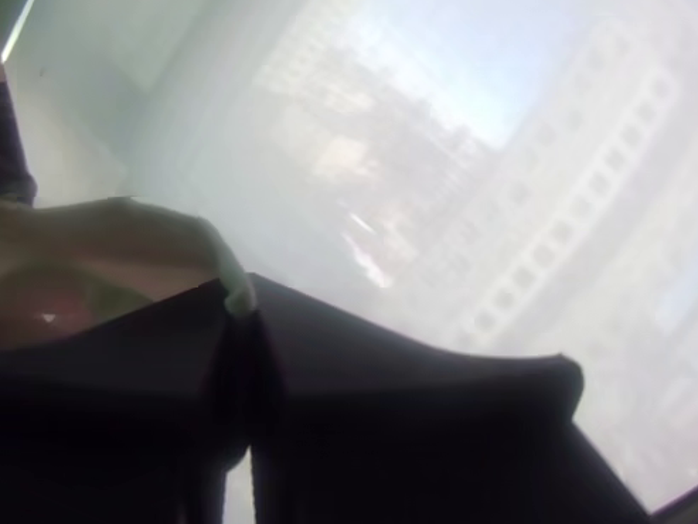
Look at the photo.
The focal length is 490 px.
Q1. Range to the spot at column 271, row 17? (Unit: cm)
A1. That's 69.5 cm.

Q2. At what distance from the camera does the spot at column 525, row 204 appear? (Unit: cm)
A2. Its depth is about 62.0 cm.

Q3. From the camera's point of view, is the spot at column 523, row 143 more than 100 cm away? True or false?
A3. false

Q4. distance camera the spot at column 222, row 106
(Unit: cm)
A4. It's about 74.1 cm away.

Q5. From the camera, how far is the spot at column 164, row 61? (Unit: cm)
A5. It's roughly 76.5 cm from the lens.

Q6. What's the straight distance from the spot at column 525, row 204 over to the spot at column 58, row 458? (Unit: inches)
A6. About 25.4 in apart.

